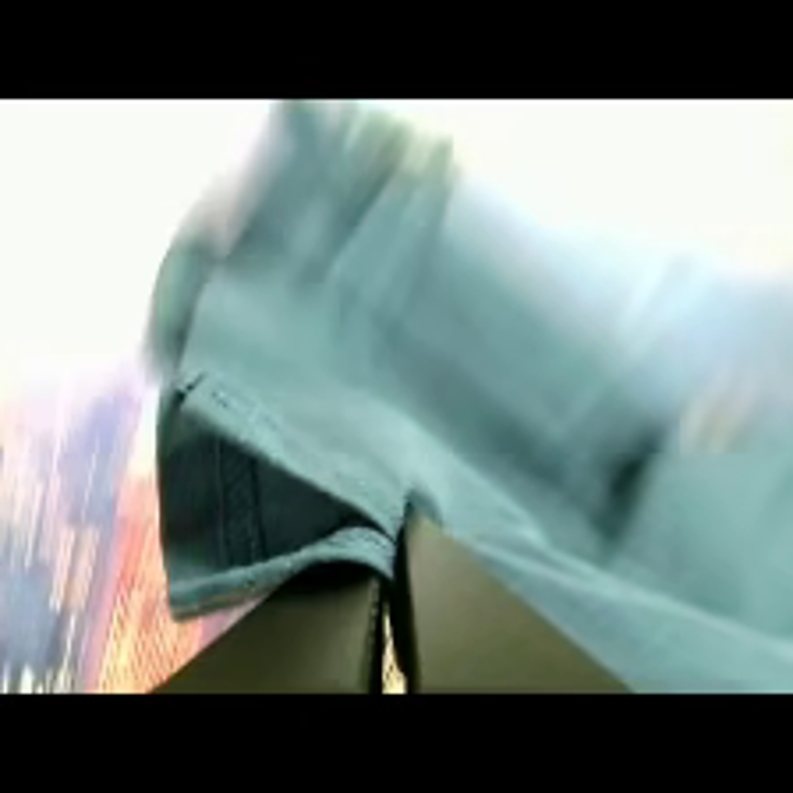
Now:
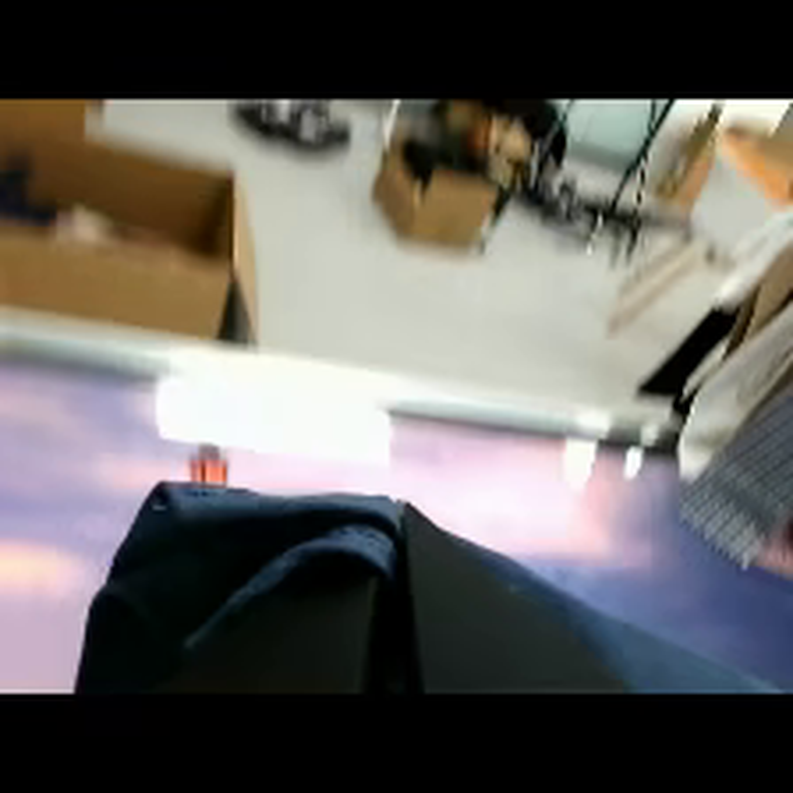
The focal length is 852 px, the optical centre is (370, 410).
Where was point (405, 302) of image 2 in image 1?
out of view
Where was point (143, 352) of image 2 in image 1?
out of view
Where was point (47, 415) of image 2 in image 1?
out of view
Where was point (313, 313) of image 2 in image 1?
out of view
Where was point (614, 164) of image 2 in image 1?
out of view
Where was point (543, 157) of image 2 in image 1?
out of view
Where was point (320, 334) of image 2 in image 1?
out of view
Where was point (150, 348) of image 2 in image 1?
out of view
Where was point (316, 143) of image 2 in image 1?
out of view
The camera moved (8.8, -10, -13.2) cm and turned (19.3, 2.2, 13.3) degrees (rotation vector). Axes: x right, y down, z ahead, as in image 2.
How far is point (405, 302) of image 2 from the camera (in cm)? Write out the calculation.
In image 1: out of view, so can't triangulate
Estimated depth ≈ 292.3 cm
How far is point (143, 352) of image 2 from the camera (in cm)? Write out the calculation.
In image 1: out of view, so can't triangulate
Estimated depth ≈ 107.5 cm
